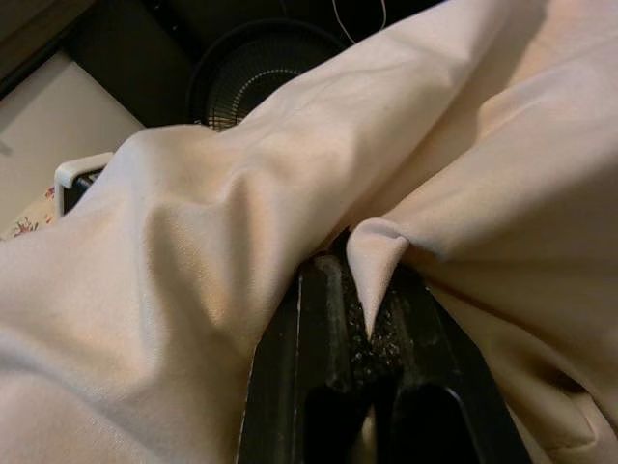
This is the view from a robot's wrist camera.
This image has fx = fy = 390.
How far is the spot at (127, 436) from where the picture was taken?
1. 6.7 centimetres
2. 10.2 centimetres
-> 1. 6.7 centimetres
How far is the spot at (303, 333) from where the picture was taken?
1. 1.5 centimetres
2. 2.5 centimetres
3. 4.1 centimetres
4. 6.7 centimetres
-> 4. 6.7 centimetres
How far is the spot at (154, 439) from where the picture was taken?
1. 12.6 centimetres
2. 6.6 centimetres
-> 2. 6.6 centimetres
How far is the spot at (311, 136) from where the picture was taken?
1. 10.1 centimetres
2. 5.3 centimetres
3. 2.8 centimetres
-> 1. 10.1 centimetres
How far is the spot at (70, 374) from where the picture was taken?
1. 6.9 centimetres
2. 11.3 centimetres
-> 1. 6.9 centimetres
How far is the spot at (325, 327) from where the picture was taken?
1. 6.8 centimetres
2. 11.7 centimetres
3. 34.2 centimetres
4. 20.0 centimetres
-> 1. 6.8 centimetres
